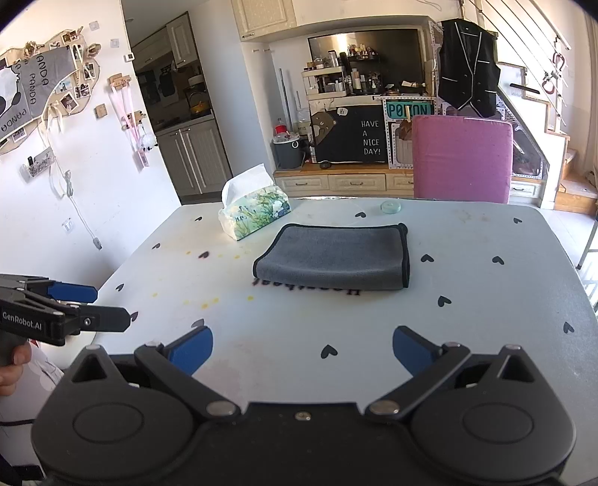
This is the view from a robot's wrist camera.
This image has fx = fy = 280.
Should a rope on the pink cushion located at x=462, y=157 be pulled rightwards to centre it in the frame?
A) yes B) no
B
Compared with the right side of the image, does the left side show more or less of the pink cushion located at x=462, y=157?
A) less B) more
A
